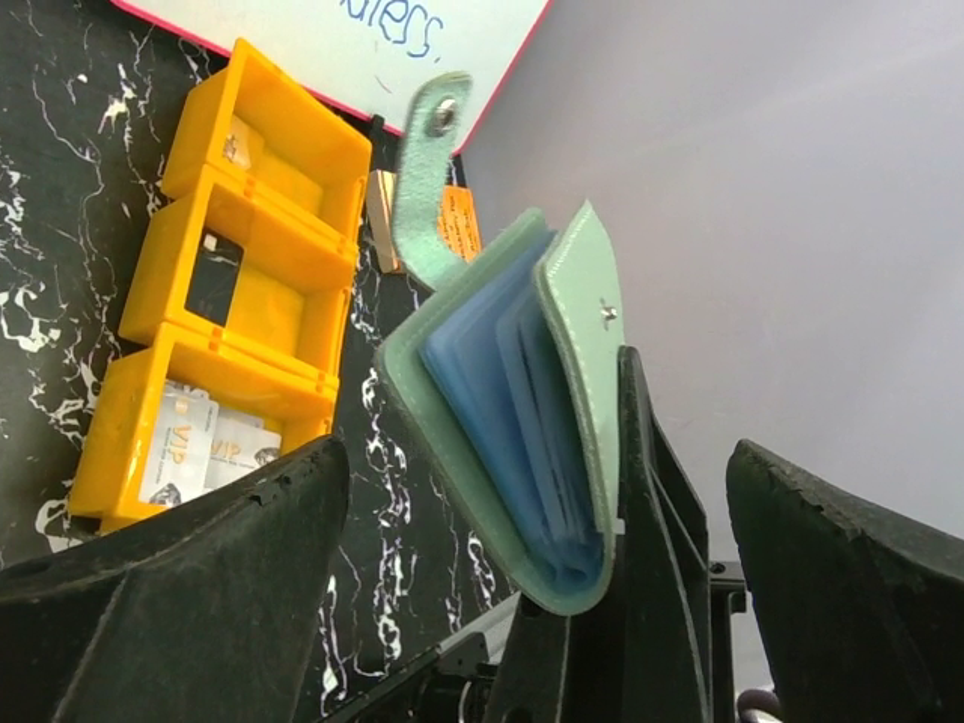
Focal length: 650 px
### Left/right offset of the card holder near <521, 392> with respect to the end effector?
0.2 cm left

